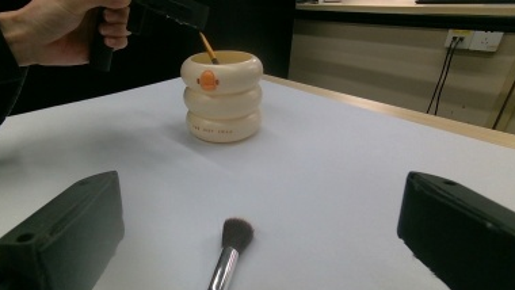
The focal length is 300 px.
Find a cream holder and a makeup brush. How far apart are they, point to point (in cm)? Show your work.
Cream holder: pixel (222, 91), depth ≈ 33.8 cm
Makeup brush: pixel (237, 229), depth ≈ 22.7 cm
Difference in the image plane ≈ 13.4 cm
Depth difference = 33.8 − 22.7 = 11.1 cm
Total distance = √(difference in the image plane² + depth difference²) = √(13.4² + 11.1²) = 17.4 cm
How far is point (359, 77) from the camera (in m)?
1.532
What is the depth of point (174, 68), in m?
1.035
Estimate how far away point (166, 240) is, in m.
0.240
